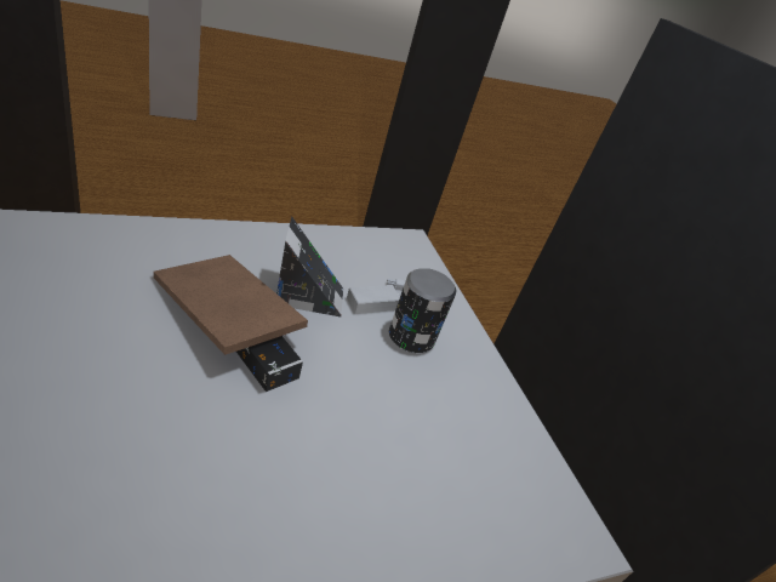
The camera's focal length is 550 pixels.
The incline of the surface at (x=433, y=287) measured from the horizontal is 0°.
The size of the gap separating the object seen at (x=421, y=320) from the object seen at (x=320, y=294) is 8 cm.
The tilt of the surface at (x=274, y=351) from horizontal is 0°.
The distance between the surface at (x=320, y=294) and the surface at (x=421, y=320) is 16 cm.
